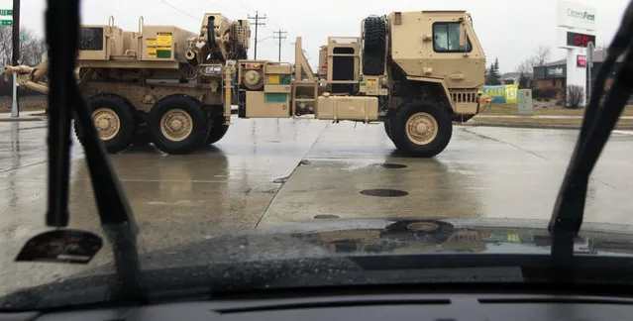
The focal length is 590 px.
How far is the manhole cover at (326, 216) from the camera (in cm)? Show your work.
Edge pixels: (313, 216), (339, 216)
Actual size ≈ 29.9 cm
Apparent size = 339 − 313 = 26 px
Depth = focal length × actual size ÷ apparent size = 590 × 29.9 ÷ 26 = 678.5 cm
